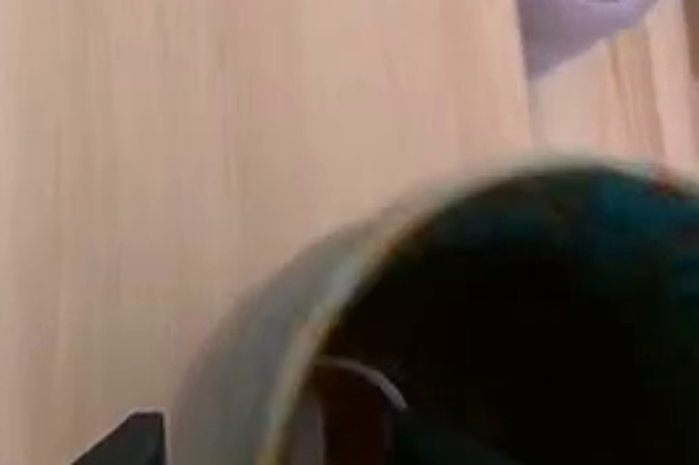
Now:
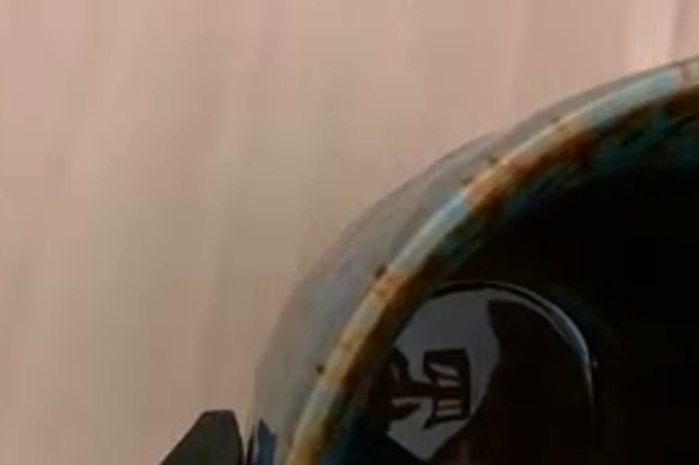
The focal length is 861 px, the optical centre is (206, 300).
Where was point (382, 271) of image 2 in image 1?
moved
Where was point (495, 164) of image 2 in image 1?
moved
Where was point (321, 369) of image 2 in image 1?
moved
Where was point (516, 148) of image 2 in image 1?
moved
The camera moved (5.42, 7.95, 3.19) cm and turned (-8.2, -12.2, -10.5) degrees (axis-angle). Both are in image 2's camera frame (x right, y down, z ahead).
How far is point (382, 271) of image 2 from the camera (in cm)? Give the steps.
Same point in image 1: it moved, so can't triangulate
Depth by eye ≈ 8.0 cm
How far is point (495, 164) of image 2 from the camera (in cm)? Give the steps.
Same point in image 1: it moved, so can't triangulate
Depth by eye ≈ 8.0 cm
